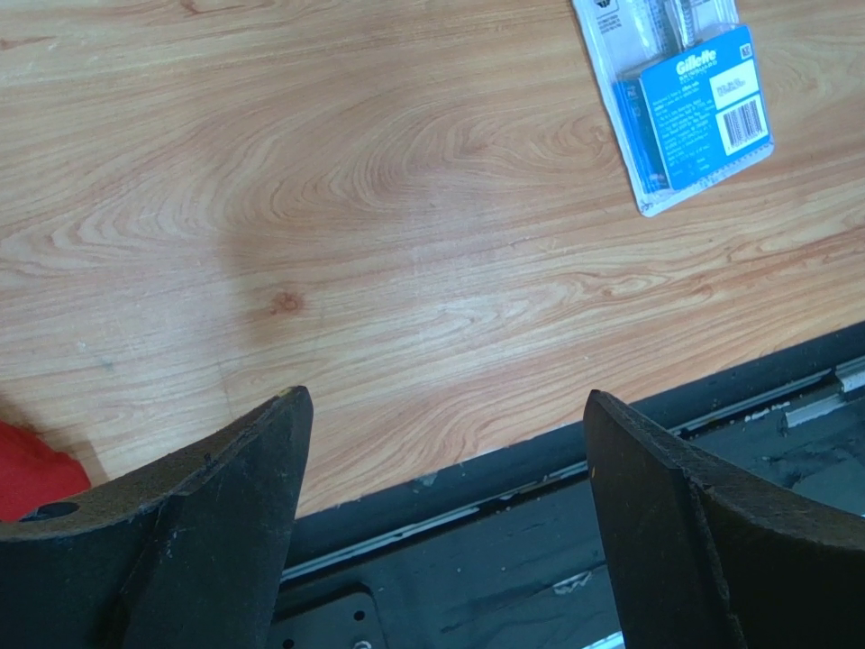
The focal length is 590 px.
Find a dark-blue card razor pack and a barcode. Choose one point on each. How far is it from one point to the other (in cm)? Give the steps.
Dark-blue card razor pack: at (669, 46), depth ≈ 33.4 cm
Barcode: at (742, 120), depth ≈ 34.0 cm
Gap across the image ≈ 6.0 cm
Depth gap = 34.0 - 33.4 = 0.6 cm
Distance = sqrt(gap across the image^2 + depth gap^2) = sqrt(6.0^2 + 0.6^2) = 6.0 cm
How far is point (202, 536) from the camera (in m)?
0.083
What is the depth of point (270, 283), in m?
0.293
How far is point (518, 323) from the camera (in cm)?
33.8
